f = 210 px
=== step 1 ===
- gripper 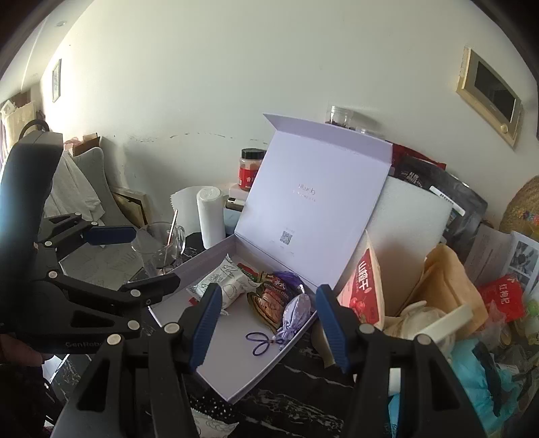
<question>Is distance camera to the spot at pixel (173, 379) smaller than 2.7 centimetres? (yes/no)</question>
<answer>no</answer>
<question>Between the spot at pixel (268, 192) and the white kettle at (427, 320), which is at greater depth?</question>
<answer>Seen from the camera, of the spot at pixel (268, 192) and the white kettle at (427, 320) the further one is the spot at pixel (268, 192).</answer>
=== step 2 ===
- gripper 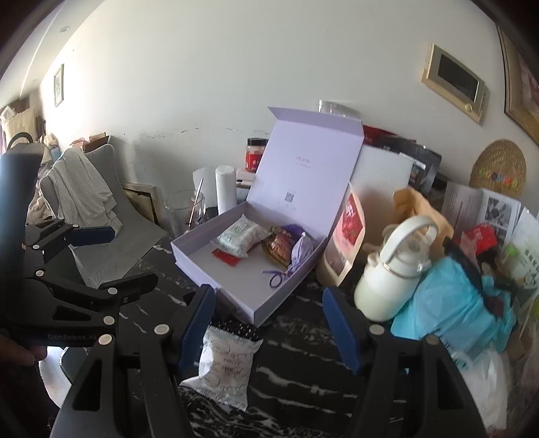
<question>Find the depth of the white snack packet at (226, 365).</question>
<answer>From where the picture was taken, the white snack packet at (226, 365) is about 22.0 centimetres away.</answer>
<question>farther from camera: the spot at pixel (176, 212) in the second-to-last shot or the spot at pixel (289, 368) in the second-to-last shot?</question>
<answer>Between the spot at pixel (176, 212) in the second-to-last shot and the spot at pixel (289, 368) in the second-to-last shot, the greater distance from the camera belongs to the spot at pixel (176, 212) in the second-to-last shot.</answer>
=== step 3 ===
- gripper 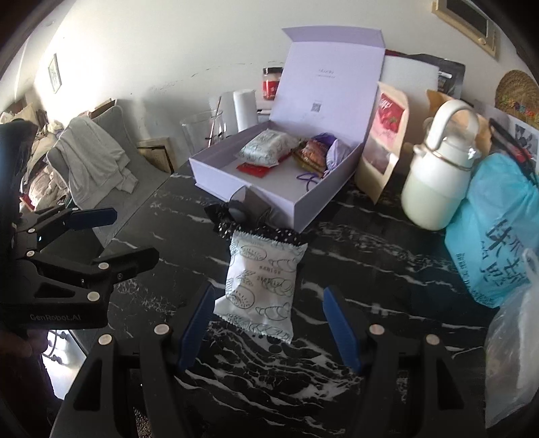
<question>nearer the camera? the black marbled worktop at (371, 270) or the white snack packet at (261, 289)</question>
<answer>In the depth comparison of the black marbled worktop at (371, 270) and the white snack packet at (261, 289), the closer one is the white snack packet.</answer>
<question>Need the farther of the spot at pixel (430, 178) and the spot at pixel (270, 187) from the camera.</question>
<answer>Of the spot at pixel (430, 178) and the spot at pixel (270, 187), the one with the larger depth is the spot at pixel (270, 187).</answer>
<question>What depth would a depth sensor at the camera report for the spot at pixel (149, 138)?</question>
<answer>The picture puts the spot at pixel (149, 138) at a depth of 88.4 centimetres.</answer>
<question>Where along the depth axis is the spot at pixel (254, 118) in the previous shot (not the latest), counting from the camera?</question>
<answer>As far as I can tell, the spot at pixel (254, 118) in the previous shot (not the latest) is 59.2 centimetres from the camera.</answer>
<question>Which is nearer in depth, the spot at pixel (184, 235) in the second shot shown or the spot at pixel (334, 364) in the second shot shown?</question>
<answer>Between the spot at pixel (184, 235) in the second shot shown and the spot at pixel (334, 364) in the second shot shown, the one more in the foreground is the spot at pixel (334, 364) in the second shot shown.</answer>
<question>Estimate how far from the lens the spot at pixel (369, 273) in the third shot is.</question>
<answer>The camera depth at the spot at pixel (369, 273) in the third shot is 22.2 centimetres.</answer>
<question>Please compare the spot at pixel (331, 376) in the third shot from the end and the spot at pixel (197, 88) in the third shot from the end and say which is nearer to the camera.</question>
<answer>Out of the spot at pixel (331, 376) in the third shot from the end and the spot at pixel (197, 88) in the third shot from the end, closest to the camera is the spot at pixel (331, 376) in the third shot from the end.</answer>
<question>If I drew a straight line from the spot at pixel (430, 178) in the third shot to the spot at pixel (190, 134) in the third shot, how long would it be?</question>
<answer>The direct distance between the spot at pixel (430, 178) in the third shot and the spot at pixel (190, 134) in the third shot works out to 39.4 centimetres.</answer>
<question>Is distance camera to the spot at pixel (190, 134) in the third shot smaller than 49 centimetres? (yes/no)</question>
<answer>yes</answer>
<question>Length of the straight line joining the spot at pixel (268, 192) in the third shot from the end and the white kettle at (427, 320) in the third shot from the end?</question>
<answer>The Euclidean distance from the spot at pixel (268, 192) in the third shot from the end to the white kettle at (427, 320) in the third shot from the end measures 32.2 centimetres.</answer>
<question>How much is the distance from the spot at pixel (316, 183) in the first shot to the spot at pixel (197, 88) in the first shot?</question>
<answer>The distance from the spot at pixel (316, 183) in the first shot to the spot at pixel (197, 88) in the first shot is 47.7 centimetres.</answer>
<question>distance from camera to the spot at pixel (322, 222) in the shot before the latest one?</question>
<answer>The camera is separated from the spot at pixel (322, 222) in the shot before the latest one by 41.2 centimetres.</answer>
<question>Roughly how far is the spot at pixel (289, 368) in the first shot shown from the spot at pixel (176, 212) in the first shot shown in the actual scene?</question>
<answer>Measured point to point, the spot at pixel (289, 368) in the first shot shown and the spot at pixel (176, 212) in the first shot shown are 31.5 centimetres apart.</answer>
